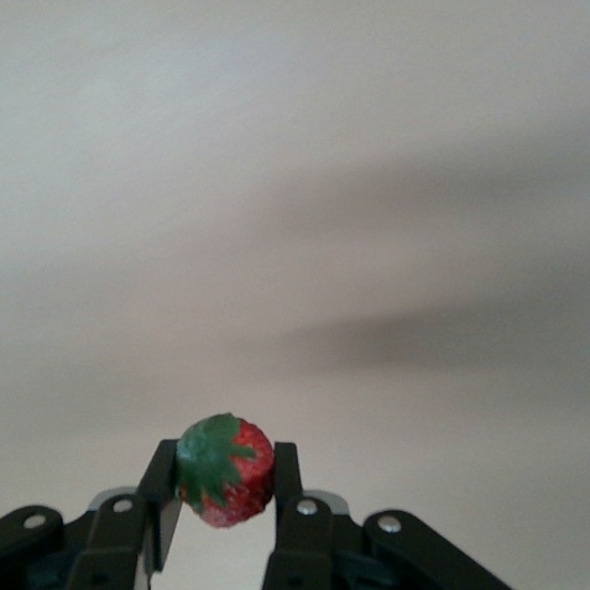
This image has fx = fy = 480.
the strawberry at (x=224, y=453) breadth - 2.8 cm.
